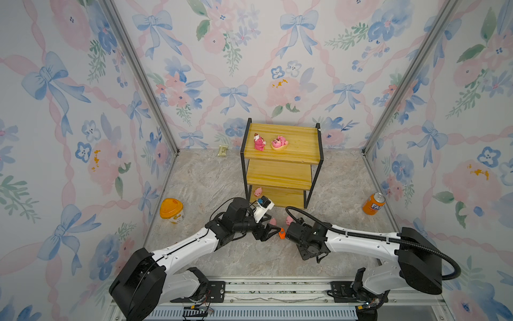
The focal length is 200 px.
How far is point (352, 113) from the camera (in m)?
1.056
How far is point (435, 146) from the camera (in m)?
0.775
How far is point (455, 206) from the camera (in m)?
0.692
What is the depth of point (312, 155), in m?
0.744
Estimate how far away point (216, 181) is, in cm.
108.0
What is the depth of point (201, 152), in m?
1.215
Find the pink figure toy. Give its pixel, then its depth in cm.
(259, 143), 71.7 cm
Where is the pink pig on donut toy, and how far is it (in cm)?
(278, 144), 72.9 cm
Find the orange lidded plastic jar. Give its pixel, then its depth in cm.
(171, 209), 85.3 cm
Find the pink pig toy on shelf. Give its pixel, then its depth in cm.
(257, 191), 100.0 cm
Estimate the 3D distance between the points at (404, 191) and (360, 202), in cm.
19.8
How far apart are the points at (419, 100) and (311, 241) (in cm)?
77.7
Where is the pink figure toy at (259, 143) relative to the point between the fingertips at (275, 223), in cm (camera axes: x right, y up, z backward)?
-6.1, 30.4, 6.7
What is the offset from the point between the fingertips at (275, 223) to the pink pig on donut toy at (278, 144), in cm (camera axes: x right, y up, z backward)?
0.8, 30.2, 5.5
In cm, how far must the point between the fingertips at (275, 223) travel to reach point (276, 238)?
14.5
